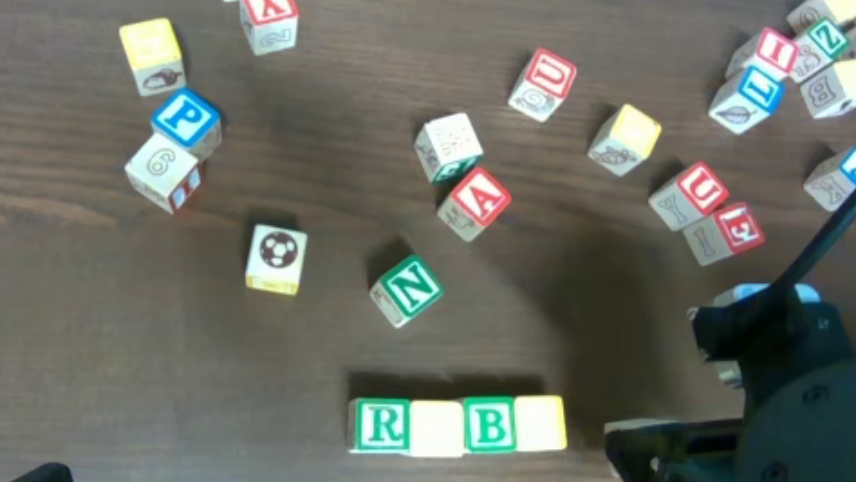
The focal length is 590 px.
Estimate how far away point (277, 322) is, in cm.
35.0
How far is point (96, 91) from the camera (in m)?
0.367
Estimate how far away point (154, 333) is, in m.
0.338
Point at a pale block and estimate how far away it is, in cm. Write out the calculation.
Location: (269, 13)
Edge pixels: (241, 23), (297, 10)
Span in the image = sqrt((297 - 241)^2 + (23 - 10)^2) = 57 px
True span: about 3.7 cm
Depth = focal length * true span / span in the image = 590 * 3.7 / 57 = 38.3 cm
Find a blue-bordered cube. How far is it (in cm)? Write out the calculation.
Location: (185, 120)
Edge pixels: (165, 104), (217, 143)
Span in the image = sqrt((217 - 165)^2 + (143 - 104)^2) = 65 px
True span: about 3.6 cm
Depth = focal length * true span / span in the image = 590 * 3.6 / 65 = 32.7 cm
